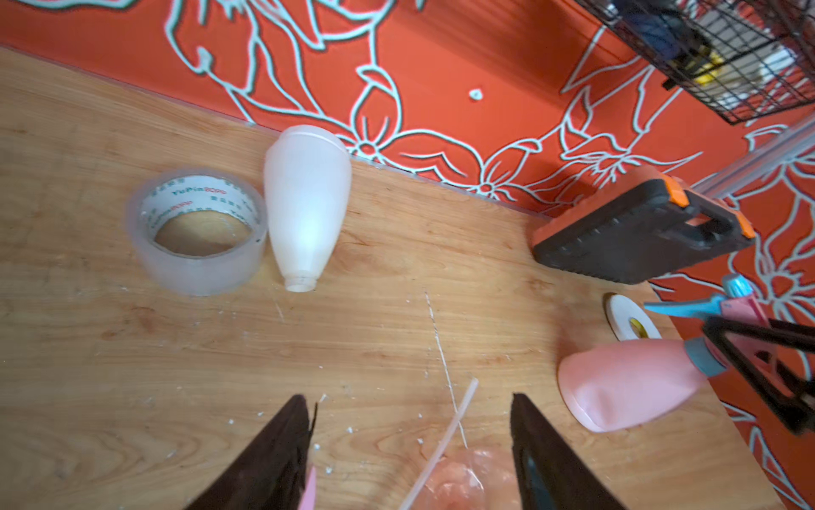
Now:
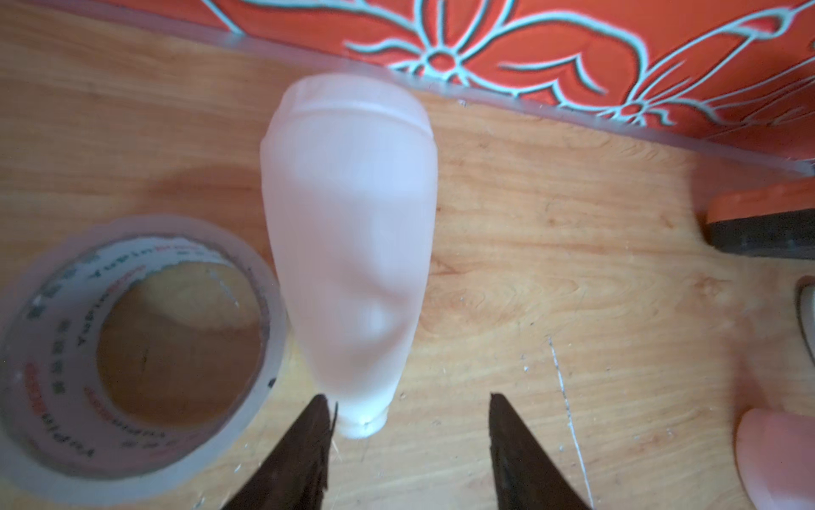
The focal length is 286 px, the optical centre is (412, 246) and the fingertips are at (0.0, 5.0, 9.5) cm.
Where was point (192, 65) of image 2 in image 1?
[227, 129]
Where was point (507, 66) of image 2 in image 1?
[405, 155]
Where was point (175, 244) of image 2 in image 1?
[216, 187]
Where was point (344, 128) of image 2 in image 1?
[307, 142]
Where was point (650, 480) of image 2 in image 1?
[493, 381]
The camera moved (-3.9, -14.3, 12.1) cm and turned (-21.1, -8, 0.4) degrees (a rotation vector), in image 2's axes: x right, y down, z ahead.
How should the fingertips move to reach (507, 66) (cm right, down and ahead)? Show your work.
Match in image 1: (405, 155)
Lens distortion: small
With the camera's turn undone = (405, 155) rotated by (21.1, 8, -0.4) degrees = (447, 15)
Disparity in x = 447 − 507 = -60 px
Pixels from centre = 447 − 412 = 35 px
Depth = (focal length × move right − pixels from centre × move ahead) / disparity = (286 × (-3.9) − 35 × 12.1) / (-60) = (-1115.4 − 423.5) / (-60) = -1538.9 / (-60) = 25.6 cm
Right of the camera ≈ 8.6 cm
Down from the camera ≈ -15.1 cm
Offset = (right, down, depth) − fingertips = (8.6, -15.1, 25.6) − (0.0, 5.0, 9.5) = (8.6, -20.1, 16.1) cm
Is that point where the fingertips would close? no
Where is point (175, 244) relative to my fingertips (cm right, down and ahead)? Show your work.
Match in image 1: (216, 187)
Lens distortion: small
With the camera's turn undone = (216, 187) rotated by (21.1, 8, -0.4) degrees = (245, 75)
Disparity in y = 75 − 244 = -169 px
Pixels from centre = 75 − 246 = -171 px
Depth = (focal length × move down − pixels from centre × move ahead) / disparity = (286 × (-14.3) − (-171) × 12.1) / (-169) = (-4089.8 − (-2069.1)) / (-169) = -2020.7 / (-169) = 12.0 cm
Right of the camera = (x − centre x) × depth / focal length = (175 − 412) × 12.0 / 286 = -9.9 cm
Down from the camera = (y − centre y) × depth / focal length = (244 − 246) × 12.0 / 286 = -0.1 cm
Offset = (right, down, depth) − fingertips = (-9.9, -0.1, 12.0) − (0.0, 5.0, 9.5) = (-9.9, -5.1, 2.5) cm
Is that point where the fingertips would close? no
